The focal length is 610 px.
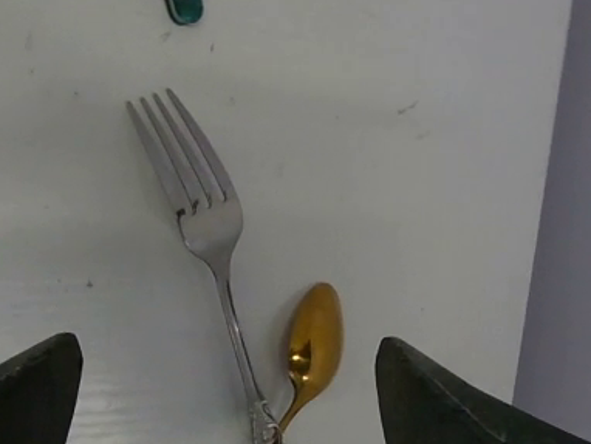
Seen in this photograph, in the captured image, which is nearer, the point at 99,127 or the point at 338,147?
the point at 99,127

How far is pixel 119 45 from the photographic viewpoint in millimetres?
224

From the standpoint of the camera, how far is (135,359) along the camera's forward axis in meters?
0.240

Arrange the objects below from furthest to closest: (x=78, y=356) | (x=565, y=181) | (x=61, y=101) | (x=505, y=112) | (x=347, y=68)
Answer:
1. (x=565, y=181)
2. (x=505, y=112)
3. (x=347, y=68)
4. (x=61, y=101)
5. (x=78, y=356)

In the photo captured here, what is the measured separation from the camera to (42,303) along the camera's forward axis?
0.710ft

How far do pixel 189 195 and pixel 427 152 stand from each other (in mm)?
148

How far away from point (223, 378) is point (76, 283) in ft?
0.266

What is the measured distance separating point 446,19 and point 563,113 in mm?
146

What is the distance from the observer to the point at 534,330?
1.418ft

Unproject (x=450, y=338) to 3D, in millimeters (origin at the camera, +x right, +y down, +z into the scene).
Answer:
(89, 67, 354)

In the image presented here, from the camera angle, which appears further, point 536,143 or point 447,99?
point 536,143

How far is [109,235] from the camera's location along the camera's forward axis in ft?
0.750

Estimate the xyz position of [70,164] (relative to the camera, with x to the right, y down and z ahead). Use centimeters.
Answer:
(-8.2, -2.1, 21.8)

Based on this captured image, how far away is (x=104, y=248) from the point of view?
0.749ft

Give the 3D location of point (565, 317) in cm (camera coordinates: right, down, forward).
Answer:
(18.0, 6.5, 41.5)

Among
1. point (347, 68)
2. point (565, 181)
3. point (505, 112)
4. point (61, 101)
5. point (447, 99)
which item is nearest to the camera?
point (61, 101)

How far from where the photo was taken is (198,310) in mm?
255

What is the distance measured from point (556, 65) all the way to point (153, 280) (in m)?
0.277

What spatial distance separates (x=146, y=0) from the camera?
22.8 centimetres

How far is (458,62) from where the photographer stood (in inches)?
12.99

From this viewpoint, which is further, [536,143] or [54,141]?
[536,143]

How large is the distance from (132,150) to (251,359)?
0.109m

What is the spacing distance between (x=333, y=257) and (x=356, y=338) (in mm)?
47
